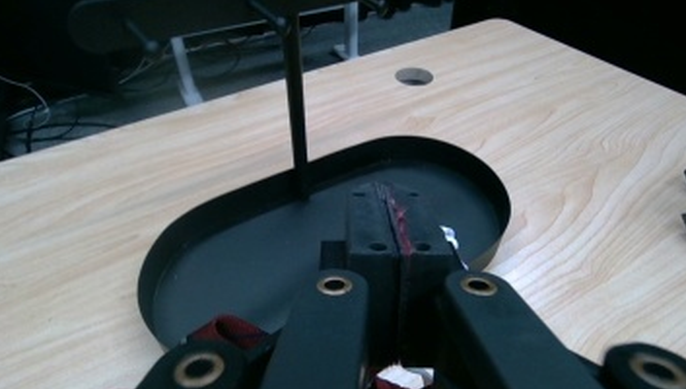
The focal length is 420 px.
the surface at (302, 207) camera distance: 38 cm
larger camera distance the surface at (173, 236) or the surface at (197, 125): the surface at (197, 125)
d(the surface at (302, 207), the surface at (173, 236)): 11 cm
